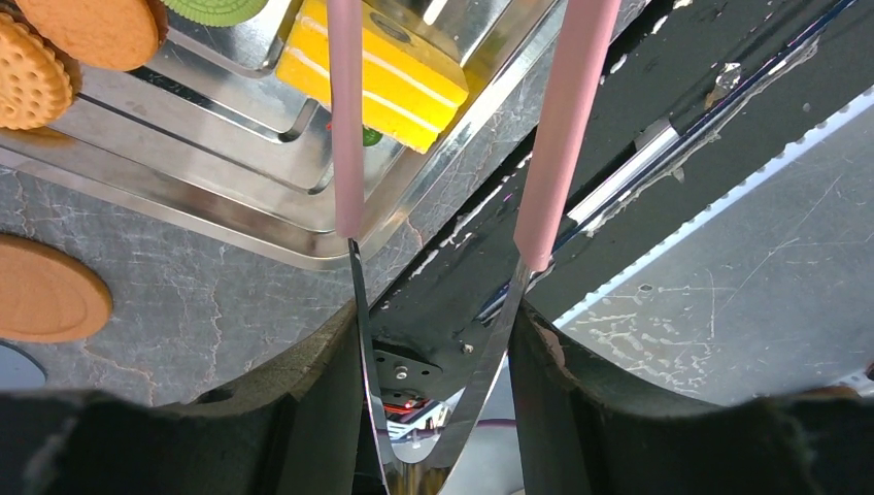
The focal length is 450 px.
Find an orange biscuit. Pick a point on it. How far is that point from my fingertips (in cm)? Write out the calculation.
Where the fingertips would meet: at (438, 304), depth ≈ 14.9 cm
Orange biscuit: at (104, 31), depth ≈ 15.8 cm
Forward = object depth - fingertip depth = 15.8 - 14.9 = 0.9 cm
Right of the fingertips ≈ -12.0 cm
Down from the fingertips ≈ -9.7 cm
Total distance = sqrt(forward^2 + right^2 + down^2) = sqrt(0.9^2 + (-12.0)^2 + (-9.7)^2) = 15.5 cm
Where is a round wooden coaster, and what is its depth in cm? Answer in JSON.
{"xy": [56, 299], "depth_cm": 25.2}
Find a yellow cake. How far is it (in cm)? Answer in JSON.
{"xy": [413, 77], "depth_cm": 16.3}
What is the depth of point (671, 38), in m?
0.191
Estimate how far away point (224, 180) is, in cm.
21.7
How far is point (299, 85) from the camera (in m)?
0.160
